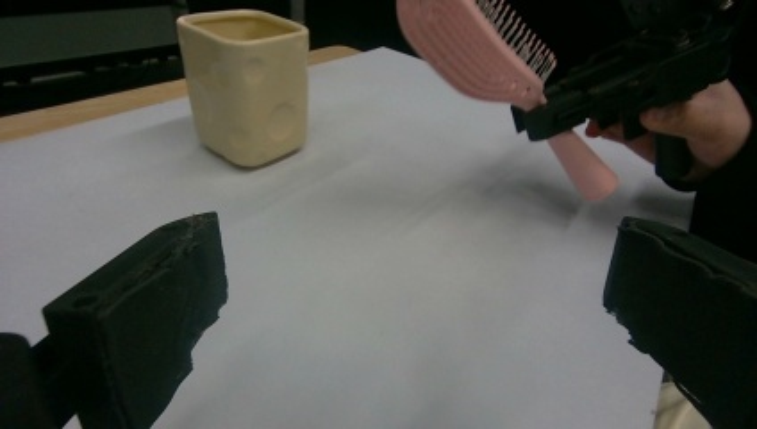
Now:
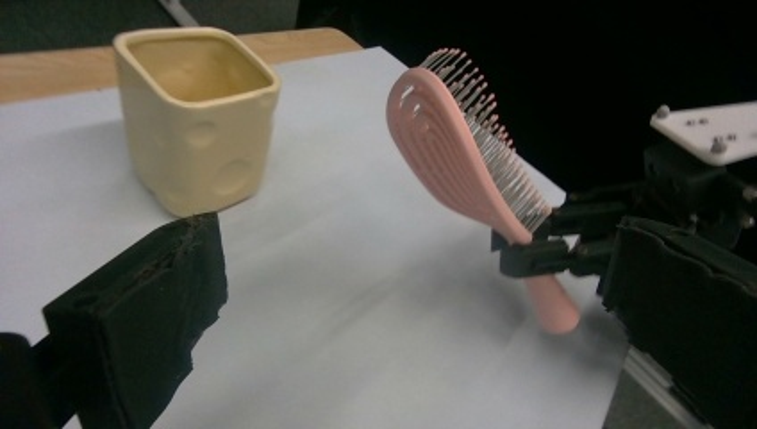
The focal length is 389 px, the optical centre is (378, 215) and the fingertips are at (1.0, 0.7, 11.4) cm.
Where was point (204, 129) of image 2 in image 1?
[255, 66]
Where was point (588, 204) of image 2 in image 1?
[591, 68]
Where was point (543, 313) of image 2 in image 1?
[577, 177]
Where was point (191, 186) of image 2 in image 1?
[250, 127]
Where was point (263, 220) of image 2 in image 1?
[313, 165]
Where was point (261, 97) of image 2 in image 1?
[295, 38]
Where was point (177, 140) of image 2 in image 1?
[234, 78]
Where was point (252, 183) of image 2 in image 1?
[299, 131]
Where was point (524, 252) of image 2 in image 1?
[543, 109]
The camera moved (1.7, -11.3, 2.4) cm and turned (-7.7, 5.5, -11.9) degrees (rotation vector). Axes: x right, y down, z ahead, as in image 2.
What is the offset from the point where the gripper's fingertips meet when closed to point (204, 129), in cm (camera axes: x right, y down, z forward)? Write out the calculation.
Same point in image 1: (255, 66)
Lens distortion: small
Without the rotation = (255, 66) rotated by (7.7, -5.5, 11.9) degrees = (246, -33)
Disparity in y = -33 - 129 = -162 px
Pixels from centre = -33 - 215 = -248 px
Depth = (focal length * move down - pixels from centre * move ahead) / disparity = (389 * (-11.3) - (-248) * 2.4) / (-162) = (-4395.7 - (-595.2)) / (-162) = -3800.5 / (-162) = 23.5 cm
Right of the camera = (x - centre x) * depth / focal length = (204 - 378) * 23.5 / 389 = -10.5 cm
Down from the camera = (y - centre y) * depth / focal length = (129 - 215) * 23.5 / 389 = -5.2 cm
Offset = (right, down, depth) - fingertips = (-10.5, -5.2, 23.5) - (1.0, 0.7, 11.4) = (-11.5, -5.9, 12.1) cm
Between the fingers? no
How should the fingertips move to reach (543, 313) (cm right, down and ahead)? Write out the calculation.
Same point in image 1: (577, 177)
Lens distortion: small
Without the rotation = (577, 177) rotated by (7.7, -5.5, 11.9) degrees = (543, 164)
Disparity in y = 164 - 313 = -149 px
Pixels from centre = 164 - 215 = -51 px
Depth = (focal length * move down - pixels from centre * move ahead) / disparity = (389 * (-11.3) - (-51) * 2.4) / (-149) = (-4395.7 - (-122.4)) / (-149) = -4273.3 / (-149) = 28.7 cm
Right of the camera = (x - centre x) * depth / focal length = (543 - 378) * 28.7 / 389 = 12.2 cm
Down from the camera = (y - centre y) * depth / focal length = (313 - 215) * 28.7 / 389 = 7.2 cm
Offset = (right, down, depth) - fingertips = (12.2, 7.2, 28.7) - (1.0, 0.7, 11.4) = (11.2, 6.5, 17.3) cm
Between the fingers? no
